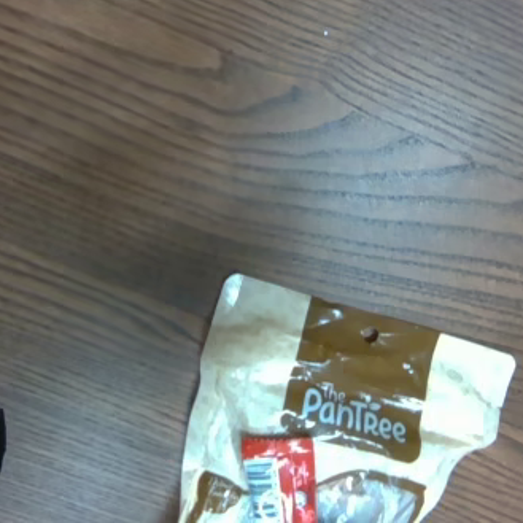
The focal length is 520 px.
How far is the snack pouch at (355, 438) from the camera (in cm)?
26.7
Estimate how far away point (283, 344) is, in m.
0.25
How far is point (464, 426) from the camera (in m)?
0.26
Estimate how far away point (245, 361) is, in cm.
24.7
